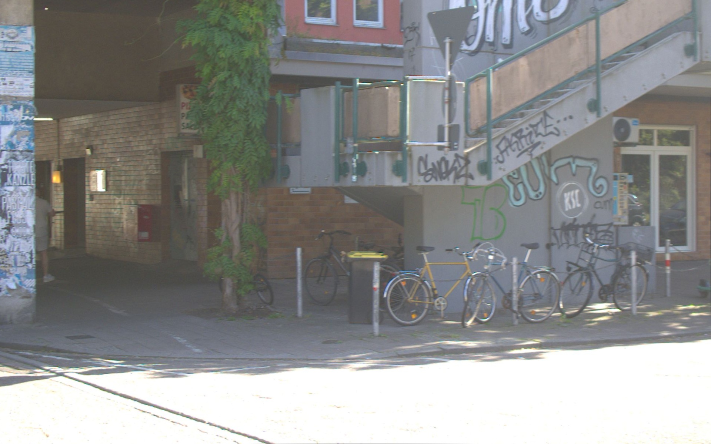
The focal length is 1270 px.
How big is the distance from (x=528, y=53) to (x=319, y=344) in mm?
5854

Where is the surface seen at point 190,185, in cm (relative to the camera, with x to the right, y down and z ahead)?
(-320, -63, 2501)

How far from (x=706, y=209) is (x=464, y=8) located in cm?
1103

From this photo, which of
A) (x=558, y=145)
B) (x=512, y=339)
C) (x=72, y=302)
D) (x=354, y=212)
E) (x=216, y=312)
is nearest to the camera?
(x=512, y=339)

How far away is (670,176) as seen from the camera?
85.7ft

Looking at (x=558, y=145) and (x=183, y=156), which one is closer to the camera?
(x=558, y=145)

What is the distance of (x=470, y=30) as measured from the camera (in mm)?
15129

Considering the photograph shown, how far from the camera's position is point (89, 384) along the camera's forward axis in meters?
11.7

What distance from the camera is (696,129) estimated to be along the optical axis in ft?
86.5

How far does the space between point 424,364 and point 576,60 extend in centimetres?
569

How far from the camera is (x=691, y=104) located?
26151 millimetres

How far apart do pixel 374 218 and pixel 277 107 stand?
5446 millimetres

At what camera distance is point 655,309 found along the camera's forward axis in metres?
18.3

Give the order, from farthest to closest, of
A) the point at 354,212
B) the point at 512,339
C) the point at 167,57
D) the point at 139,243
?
the point at 139,243
the point at 167,57
the point at 354,212
the point at 512,339

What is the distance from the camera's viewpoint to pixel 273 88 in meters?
17.3

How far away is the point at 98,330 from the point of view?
1616 cm

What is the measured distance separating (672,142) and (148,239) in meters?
11.0

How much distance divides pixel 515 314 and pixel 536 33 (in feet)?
14.2

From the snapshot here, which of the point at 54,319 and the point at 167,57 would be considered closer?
the point at 54,319

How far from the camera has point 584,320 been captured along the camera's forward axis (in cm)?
1717

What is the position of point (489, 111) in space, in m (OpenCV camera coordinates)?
(1.75, -1.35, 16.23)

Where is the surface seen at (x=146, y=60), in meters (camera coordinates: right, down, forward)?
(-4.06, -3.07, 24.93)

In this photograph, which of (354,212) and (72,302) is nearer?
(72,302)
